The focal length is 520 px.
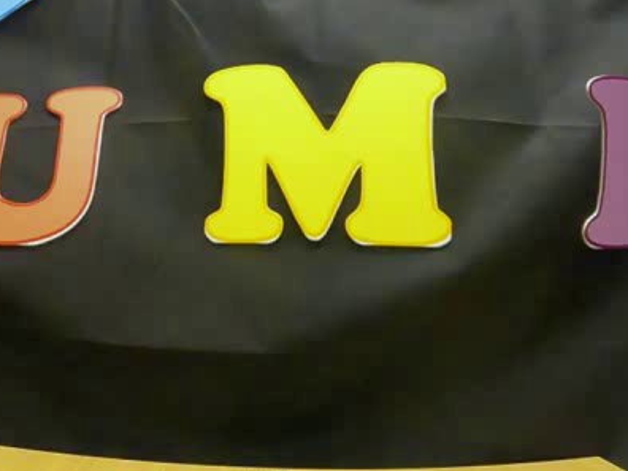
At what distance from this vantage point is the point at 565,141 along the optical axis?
66.1cm

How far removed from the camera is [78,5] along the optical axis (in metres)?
0.741

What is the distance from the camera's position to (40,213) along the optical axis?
0.675m

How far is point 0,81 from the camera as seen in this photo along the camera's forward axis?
0.715 m

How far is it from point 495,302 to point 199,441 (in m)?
0.483

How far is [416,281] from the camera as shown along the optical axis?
66.9cm

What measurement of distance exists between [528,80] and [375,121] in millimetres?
250

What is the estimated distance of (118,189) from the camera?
27.54 inches

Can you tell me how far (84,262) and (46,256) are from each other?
0.200ft

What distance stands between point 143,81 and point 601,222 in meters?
0.717

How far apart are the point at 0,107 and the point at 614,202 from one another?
0.956 m

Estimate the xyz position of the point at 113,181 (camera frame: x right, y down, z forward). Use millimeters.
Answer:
(-289, -97, 702)

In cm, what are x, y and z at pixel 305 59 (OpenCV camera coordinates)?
(-0.1, -29.0, 70.1)

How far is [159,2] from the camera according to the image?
2.418 feet

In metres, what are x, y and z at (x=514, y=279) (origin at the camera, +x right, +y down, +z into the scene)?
(0.285, 0.060, 0.677)

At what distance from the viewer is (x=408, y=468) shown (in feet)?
2.201

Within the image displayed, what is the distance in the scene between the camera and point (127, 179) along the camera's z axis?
2.308 ft

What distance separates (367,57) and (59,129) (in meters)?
0.482
